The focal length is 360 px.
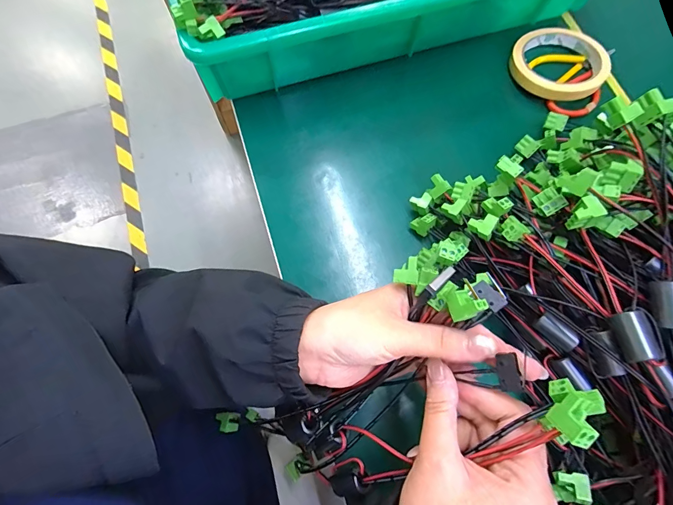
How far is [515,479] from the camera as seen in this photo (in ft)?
0.550

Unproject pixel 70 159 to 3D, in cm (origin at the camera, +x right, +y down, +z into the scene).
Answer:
(-99.5, -34.8, 132.8)

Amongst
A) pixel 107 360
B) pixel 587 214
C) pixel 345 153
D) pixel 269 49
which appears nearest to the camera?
pixel 107 360

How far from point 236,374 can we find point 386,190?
21.6 centimetres

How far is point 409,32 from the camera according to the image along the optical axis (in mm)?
356

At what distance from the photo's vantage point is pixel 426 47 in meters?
0.388

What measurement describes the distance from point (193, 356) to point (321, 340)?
3.91 inches

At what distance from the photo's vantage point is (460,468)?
18.1cm

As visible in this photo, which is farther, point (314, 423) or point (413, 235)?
point (413, 235)

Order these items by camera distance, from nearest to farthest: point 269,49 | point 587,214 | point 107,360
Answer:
point 107,360 < point 587,214 < point 269,49

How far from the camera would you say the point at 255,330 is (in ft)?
0.712

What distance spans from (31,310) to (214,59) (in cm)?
23.2

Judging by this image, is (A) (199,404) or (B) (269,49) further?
(B) (269,49)

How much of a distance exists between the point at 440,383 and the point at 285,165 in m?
0.246

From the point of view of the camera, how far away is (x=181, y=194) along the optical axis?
4.135 ft

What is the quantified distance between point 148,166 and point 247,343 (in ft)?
4.214

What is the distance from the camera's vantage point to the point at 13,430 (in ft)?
0.528

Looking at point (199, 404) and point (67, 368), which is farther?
point (199, 404)

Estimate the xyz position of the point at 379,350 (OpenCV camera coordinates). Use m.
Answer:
(0.024, 0.056, 0.203)

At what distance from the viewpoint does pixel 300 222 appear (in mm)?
332

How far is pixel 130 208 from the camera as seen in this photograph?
49.09 inches

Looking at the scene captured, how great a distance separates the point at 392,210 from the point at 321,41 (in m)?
0.167

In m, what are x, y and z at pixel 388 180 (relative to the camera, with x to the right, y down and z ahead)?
(0.051, -0.071, 0.352)
